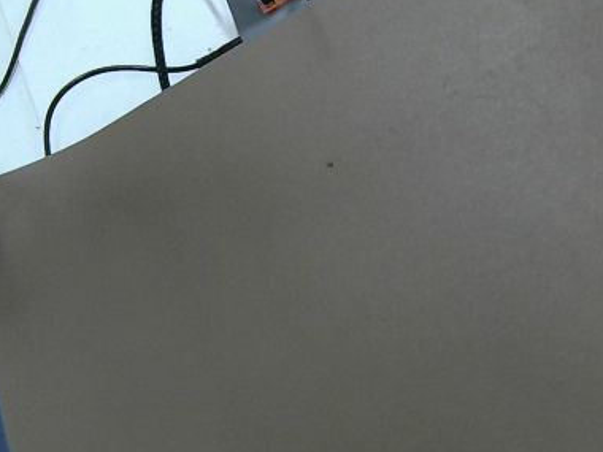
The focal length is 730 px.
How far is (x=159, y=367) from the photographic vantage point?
31.7 cm

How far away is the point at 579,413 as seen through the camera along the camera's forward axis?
25.9 centimetres

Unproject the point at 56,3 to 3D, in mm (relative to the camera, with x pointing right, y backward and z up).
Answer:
(-179, -552, 162)

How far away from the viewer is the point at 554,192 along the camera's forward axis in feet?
0.944

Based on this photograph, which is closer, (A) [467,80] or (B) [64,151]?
(A) [467,80]

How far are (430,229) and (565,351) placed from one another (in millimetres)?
71

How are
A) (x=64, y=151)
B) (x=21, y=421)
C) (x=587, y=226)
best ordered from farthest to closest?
(x=64, y=151) → (x=21, y=421) → (x=587, y=226)

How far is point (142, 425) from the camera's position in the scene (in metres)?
0.310

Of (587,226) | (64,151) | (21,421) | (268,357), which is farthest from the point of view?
(64,151)

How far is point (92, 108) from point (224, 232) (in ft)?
0.737

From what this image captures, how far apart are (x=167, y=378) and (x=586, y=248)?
18.0cm

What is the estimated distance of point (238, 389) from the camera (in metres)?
0.302

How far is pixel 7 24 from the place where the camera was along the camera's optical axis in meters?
0.561

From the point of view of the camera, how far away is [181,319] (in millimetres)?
320

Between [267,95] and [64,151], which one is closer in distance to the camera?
[267,95]

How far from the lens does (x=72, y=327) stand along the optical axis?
336 millimetres

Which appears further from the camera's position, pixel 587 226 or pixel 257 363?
pixel 257 363

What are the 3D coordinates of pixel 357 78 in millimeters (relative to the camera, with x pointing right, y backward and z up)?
(25, -331, 66)

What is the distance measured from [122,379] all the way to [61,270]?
64 millimetres

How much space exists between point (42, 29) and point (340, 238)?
0.348 metres

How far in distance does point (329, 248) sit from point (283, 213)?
2.7cm

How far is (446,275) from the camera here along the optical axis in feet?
0.954

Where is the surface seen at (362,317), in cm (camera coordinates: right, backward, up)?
(2.5, -29.6, -3.7)
